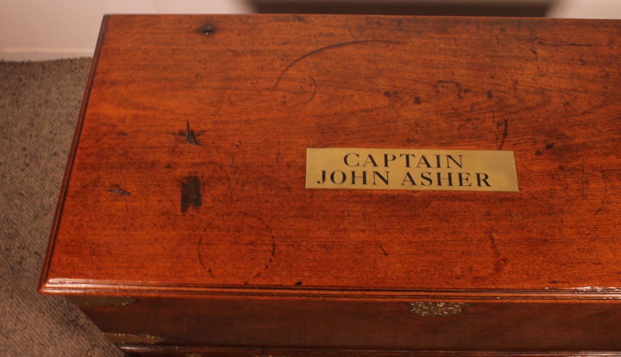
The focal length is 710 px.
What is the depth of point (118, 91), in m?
0.86
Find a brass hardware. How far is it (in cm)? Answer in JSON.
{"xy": [410, 170], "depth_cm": 80.5}
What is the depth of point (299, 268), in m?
0.76
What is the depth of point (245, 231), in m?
0.78
